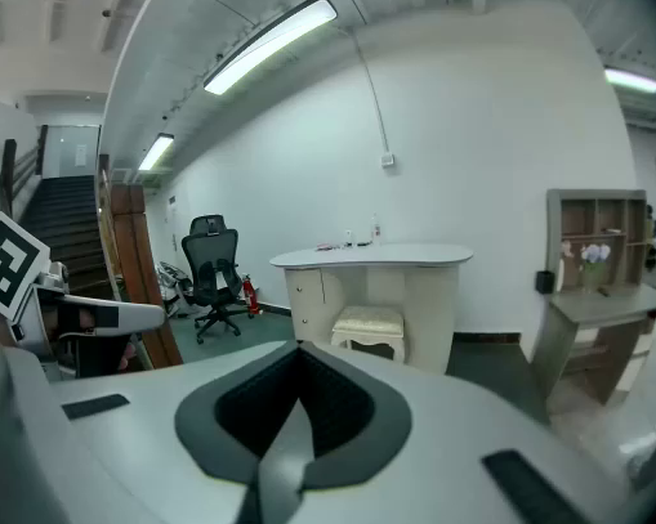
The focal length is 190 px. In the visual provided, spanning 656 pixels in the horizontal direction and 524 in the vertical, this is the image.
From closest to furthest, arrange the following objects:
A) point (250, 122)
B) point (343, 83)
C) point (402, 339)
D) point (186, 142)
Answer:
point (402, 339), point (343, 83), point (250, 122), point (186, 142)

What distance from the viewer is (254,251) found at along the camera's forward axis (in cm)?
198.5

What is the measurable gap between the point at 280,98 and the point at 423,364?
7.693 feet

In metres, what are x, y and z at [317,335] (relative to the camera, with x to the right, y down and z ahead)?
(-0.058, 0.467, 1.205)

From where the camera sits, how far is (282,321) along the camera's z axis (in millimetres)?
1953

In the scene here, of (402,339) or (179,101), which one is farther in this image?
(179,101)

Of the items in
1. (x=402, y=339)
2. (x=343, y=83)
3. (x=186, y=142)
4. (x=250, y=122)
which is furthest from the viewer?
(x=186, y=142)

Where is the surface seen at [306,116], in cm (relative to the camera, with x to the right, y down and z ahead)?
(-15.0, -122.4, 138.4)

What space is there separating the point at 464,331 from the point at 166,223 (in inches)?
184.33

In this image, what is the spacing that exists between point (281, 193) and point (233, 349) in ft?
4.769

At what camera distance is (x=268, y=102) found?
4.888 ft

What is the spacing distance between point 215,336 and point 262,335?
0.485m

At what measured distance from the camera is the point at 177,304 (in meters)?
2.028

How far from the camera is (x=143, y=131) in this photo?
5.209 ft

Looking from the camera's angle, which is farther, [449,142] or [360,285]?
[360,285]

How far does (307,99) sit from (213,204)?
1.689 meters

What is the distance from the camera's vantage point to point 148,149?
5.452ft

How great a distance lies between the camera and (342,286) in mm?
1242

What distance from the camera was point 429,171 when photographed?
1139 mm

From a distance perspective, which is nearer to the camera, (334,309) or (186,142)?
(334,309)

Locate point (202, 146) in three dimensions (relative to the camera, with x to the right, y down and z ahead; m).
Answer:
(-1.681, -1.602, 2.065)

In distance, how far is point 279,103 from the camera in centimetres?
144.9

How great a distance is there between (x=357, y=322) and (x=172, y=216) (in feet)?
12.198
